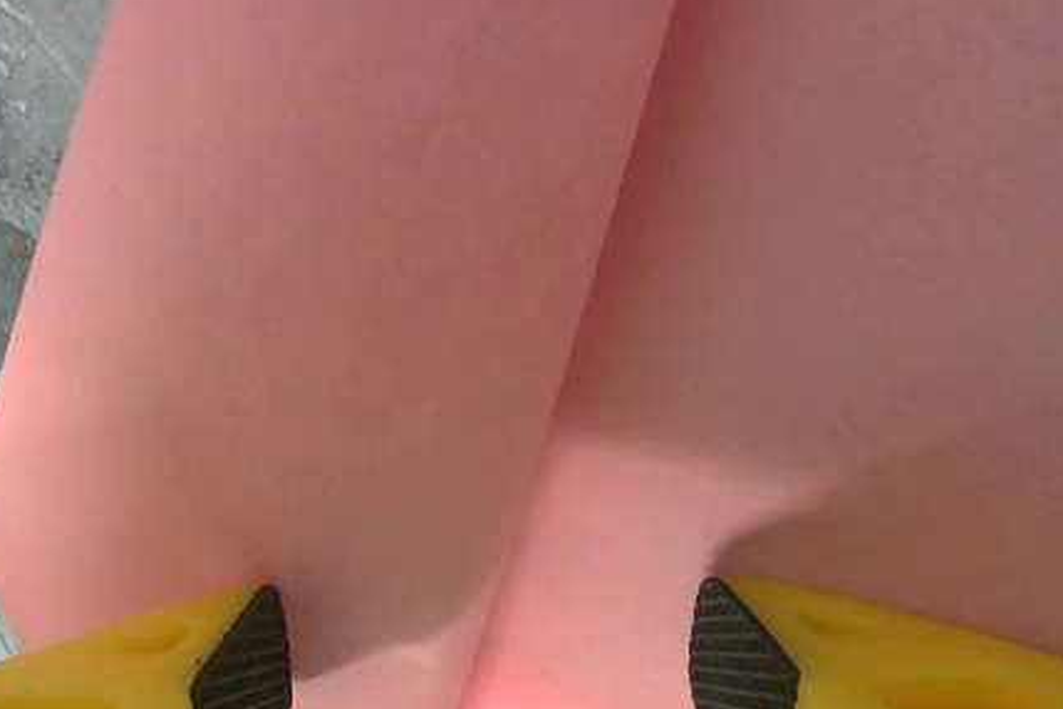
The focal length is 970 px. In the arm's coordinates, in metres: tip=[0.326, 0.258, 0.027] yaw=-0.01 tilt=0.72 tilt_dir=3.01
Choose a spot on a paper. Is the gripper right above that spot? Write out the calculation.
Paper: at (506, 110)
Going straight down, the gripper lands at: (549, 579)
Offset right in the image ≈ -0.004 m
Offset up in the image ≈ 0.048 m
Image right, in the arm's axes = (cos(yaw), sin(yaw)) = (cos(-0.01), sin(-0.01)) = (1.000, -0.010)
Image up, in the arm's axes = (-sin(yaw), cos(yaw)) = (0.010, 1.000)
Move = offset right × image right + offset up × image up = -0.004 × (1.000, -0.010) + 0.048 × (0.010, 1.000) = (-0.004, 0.048) m
New position = tip + move = (0.326, 0.258) + (-0.004, 0.048) = (0.322, 0.306) m
Distance to move = √((-0.004)² + 0.048²) = 0.048 m
Lined up (within 0.02 m)? 0.048 ≥ 0.02, so no
